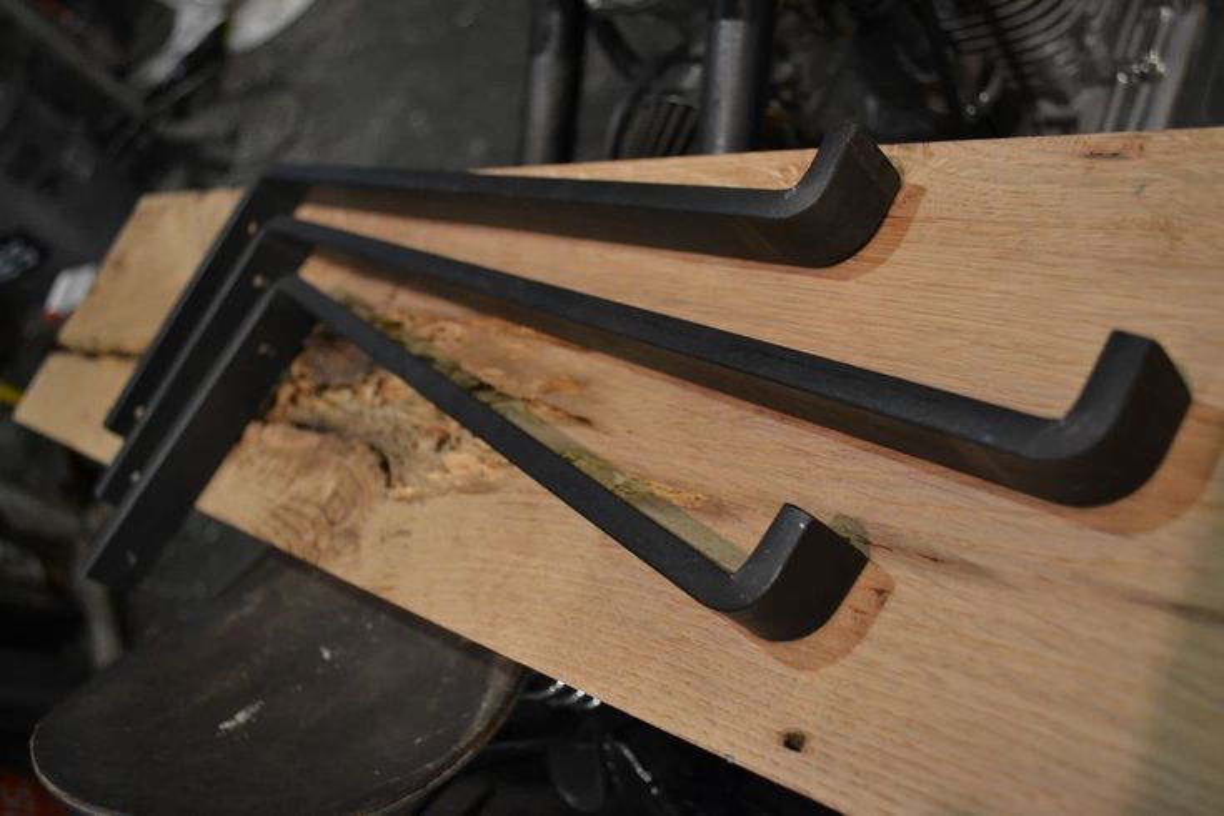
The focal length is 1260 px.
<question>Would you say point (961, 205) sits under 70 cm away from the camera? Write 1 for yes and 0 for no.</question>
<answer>1</answer>
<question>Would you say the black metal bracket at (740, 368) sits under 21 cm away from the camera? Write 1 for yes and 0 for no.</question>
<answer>0</answer>
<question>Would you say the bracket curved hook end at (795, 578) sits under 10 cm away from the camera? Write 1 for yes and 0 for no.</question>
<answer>0</answer>
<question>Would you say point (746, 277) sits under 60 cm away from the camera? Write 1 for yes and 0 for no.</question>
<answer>1</answer>
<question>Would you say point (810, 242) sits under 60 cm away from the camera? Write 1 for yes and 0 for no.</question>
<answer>1</answer>
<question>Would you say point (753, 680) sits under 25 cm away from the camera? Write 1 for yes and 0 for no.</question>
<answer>0</answer>
